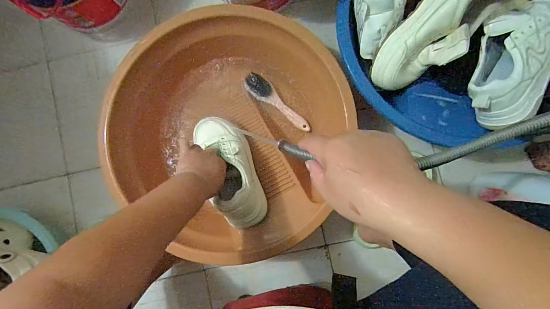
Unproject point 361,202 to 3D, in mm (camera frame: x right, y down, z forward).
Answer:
(65, 36, 205)

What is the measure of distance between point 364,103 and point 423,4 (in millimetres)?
189

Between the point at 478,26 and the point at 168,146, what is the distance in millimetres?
657

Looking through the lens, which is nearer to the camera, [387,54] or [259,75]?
[387,54]

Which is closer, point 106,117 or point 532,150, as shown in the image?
point 106,117

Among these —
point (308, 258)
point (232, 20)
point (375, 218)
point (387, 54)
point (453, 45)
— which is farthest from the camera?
point (308, 258)

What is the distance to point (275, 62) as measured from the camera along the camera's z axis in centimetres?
63.2

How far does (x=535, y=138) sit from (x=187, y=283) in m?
0.90

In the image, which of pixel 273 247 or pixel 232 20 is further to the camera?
pixel 232 20

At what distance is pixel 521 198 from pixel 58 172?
1.05 metres

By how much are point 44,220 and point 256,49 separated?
2.192ft

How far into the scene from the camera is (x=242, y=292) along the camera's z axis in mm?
662

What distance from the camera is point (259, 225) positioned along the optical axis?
0.53 meters

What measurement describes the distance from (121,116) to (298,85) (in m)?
0.39

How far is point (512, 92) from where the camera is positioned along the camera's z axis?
43.7cm

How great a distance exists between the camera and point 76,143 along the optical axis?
2.459 ft

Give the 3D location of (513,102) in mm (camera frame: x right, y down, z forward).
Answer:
(392, -86, 444)

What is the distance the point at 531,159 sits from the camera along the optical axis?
0.65 m

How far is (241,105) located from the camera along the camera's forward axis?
654 mm

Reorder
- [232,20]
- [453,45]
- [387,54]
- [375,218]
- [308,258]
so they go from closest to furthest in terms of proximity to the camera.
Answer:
[375,218], [453,45], [387,54], [232,20], [308,258]

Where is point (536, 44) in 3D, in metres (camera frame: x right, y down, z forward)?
(0.426, -0.179, 0.441)

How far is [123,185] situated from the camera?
1.783ft

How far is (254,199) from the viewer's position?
1.603 ft
